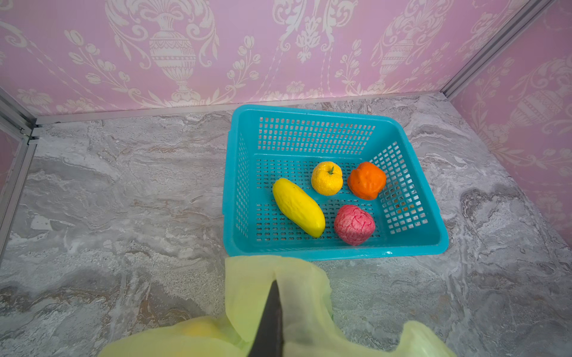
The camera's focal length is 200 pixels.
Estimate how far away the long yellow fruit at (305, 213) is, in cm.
35.1
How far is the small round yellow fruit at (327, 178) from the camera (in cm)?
39.4
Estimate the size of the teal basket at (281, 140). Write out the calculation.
Actual size ≈ 35.6 cm
Opposite edges: (224, 179), (431, 191)
Size in the image = √((431 − 224)² + (191 − 179)²) = 207 px
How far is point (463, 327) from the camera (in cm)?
36.4
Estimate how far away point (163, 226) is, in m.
0.355
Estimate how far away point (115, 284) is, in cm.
30.6
